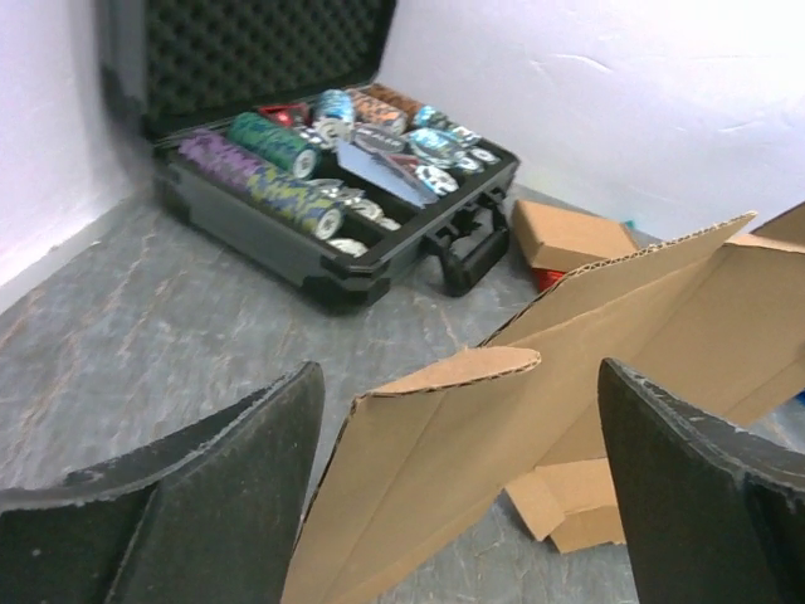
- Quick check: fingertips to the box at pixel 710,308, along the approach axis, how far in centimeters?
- The box at pixel 710,308 is 7.3 cm ahead.
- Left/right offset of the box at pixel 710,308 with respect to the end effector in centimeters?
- Around 11.3 cm to the right.
